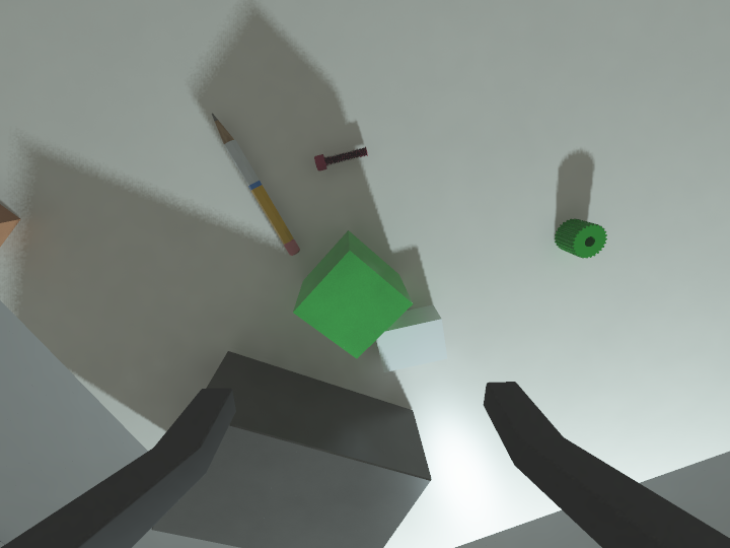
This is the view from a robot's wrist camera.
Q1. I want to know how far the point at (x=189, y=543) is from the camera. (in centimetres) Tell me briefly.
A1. Seen from the camera, the point at (x=189, y=543) lies at a depth of 152.9 cm.

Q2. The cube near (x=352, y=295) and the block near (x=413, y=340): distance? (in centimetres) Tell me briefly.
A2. The Euclidean distance from the cube near (x=352, y=295) to the block near (x=413, y=340) measures 7.1 cm.

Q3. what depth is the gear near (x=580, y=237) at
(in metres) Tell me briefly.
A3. The camera sees the gear near (x=580, y=237) at a depth of 0.213 m.

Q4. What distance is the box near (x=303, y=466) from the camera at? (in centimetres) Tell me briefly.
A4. Relative to the camera, the box near (x=303, y=466) sits at a depth of 20.8 cm.

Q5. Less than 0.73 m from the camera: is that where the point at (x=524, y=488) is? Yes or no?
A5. Yes

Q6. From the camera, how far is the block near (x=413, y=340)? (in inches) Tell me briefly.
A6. The block near (x=413, y=340) appears at a camera distance of 9.0 in.

